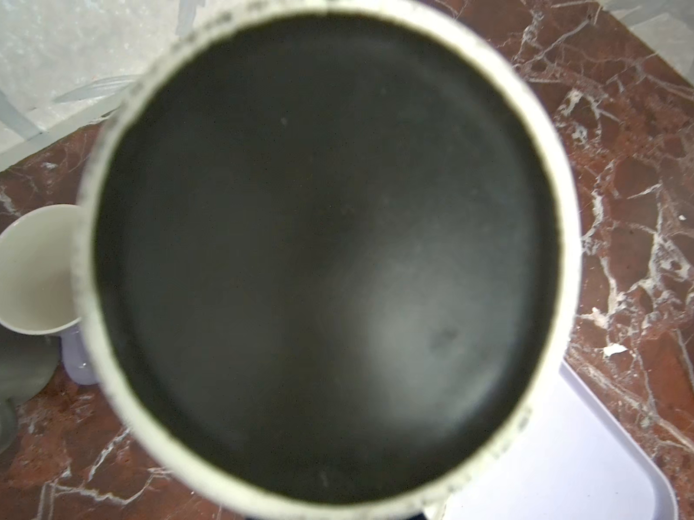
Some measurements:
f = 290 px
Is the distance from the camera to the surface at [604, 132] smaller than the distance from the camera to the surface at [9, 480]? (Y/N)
N
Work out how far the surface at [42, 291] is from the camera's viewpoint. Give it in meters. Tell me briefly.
It's about 0.220m away.
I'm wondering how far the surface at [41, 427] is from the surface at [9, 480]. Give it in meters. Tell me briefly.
Roughly 0.040m.
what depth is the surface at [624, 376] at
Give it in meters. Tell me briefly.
About 0.320m from the camera.
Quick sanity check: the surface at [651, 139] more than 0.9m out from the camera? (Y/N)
N
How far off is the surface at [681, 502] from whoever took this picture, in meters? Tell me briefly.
Roughly 0.293m from the viewpoint.
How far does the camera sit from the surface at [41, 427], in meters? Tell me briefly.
I'd estimate 0.245m.
